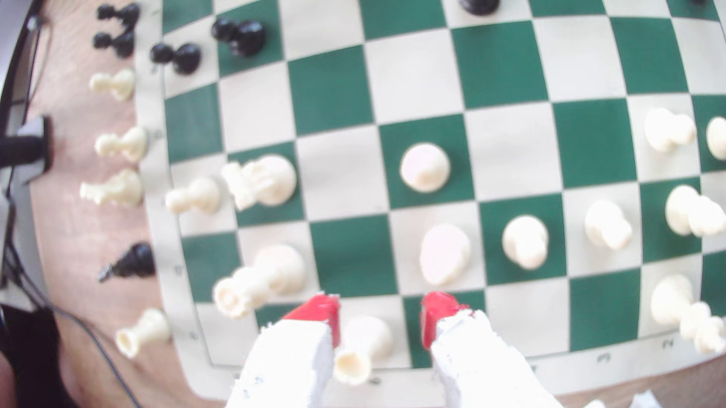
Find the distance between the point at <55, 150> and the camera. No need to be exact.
240 mm
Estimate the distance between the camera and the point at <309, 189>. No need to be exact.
204 mm
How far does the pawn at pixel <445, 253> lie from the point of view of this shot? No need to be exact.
182 mm
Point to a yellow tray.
Not in the image
